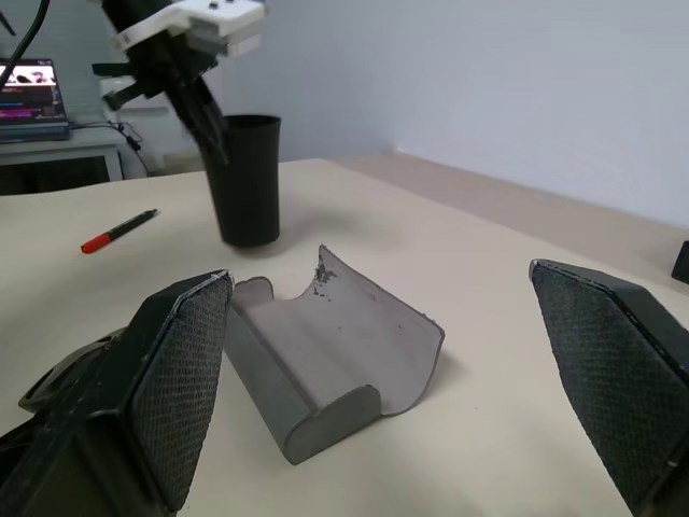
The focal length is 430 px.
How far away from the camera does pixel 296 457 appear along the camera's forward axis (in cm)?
22.6

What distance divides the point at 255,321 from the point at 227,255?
7.60 inches

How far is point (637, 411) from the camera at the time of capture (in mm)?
65

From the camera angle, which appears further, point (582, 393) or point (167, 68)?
point (167, 68)

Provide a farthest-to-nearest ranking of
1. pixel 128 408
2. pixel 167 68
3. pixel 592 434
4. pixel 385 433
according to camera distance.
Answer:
pixel 167 68, pixel 385 433, pixel 592 434, pixel 128 408

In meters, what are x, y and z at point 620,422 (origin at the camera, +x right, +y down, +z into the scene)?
(0.046, 0.026, 0.069)

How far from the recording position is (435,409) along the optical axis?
0.260m

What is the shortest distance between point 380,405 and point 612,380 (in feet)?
0.648

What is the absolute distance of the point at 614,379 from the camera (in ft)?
0.231

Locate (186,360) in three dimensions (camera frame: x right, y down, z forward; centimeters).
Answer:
(-2.6, 1.7, 7.2)

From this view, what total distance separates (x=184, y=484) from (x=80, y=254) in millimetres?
484

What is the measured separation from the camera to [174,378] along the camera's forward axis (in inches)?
2.67

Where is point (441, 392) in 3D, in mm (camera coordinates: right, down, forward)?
(64, 84, 271)

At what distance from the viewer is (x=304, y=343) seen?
0.321m

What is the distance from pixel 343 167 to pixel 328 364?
582 millimetres

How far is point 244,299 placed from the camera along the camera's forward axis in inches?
14.43

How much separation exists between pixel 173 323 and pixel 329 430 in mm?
186

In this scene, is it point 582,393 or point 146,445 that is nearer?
point 146,445

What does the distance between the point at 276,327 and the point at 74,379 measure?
140mm

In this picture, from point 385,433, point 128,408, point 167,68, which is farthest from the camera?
point 167,68

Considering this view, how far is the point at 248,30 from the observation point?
31.1 cm

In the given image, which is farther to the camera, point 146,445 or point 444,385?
point 444,385

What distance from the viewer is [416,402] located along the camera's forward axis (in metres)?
0.266
